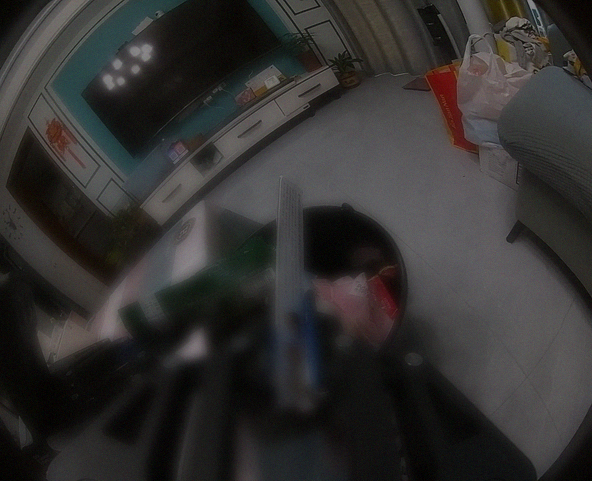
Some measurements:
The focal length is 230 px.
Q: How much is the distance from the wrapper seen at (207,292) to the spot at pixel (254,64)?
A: They're about 2154 millimetres apart.
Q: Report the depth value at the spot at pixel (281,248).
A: It's 117 millimetres away.
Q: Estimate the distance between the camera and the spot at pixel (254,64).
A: About 1568 millimetres from the camera.
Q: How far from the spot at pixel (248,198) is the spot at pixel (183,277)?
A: About 1087 millimetres, straight-line.
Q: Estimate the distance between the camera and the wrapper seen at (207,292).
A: Roughly 154 millimetres from the viewpoint.
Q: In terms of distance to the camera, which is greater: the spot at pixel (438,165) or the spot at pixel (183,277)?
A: The farther one is the spot at pixel (438,165).
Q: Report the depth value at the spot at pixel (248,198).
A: The spot at pixel (248,198) sits about 1392 millimetres away.
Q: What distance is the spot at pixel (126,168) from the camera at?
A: I'd say 1661 millimetres.
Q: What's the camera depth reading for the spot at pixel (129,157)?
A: About 1616 millimetres.
